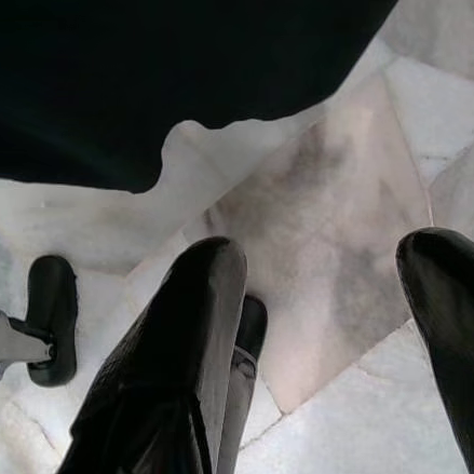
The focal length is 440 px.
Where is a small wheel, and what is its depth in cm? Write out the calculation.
Location: (52, 310)
Opposite edges: (51, 256), (51, 386)
Size in pixels = 386 − 256 = 130 px
Physical size ≈ 18.6 cm
Distance from the camera = focal length × physical size ÷ size in pixels = 440 × 18.6 ÷ 130 = 63.0 cm
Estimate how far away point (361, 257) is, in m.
0.64
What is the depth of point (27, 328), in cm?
55.3
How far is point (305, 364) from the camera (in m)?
0.64
